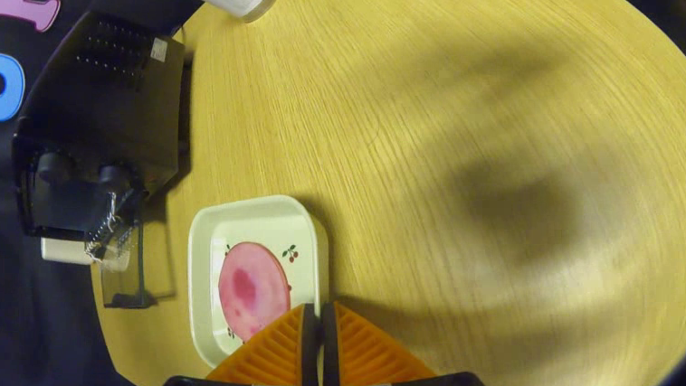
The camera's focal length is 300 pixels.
the wooden table at column 453, row 125 distance from the black toaster oven at column 105, row 125 ... 28.3 cm.
range to point column 475, row 111 ... 14.0 cm.
the wooden table at column 453, row 125 camera distance ... 14.7 cm.
d_depth(the black toaster oven at column 105, row 125, point column 424, row 191) ... 4.8 cm.
range to point column 369, row 312 ... 16.3 cm.
lens-to-point column 98, row 249 distance ... 33.6 cm.
further back: point column 267, row 154 or point column 381, row 108 ... Point column 267, row 154.
camera-to-point column 200, row 187 distance ... 27.9 cm.
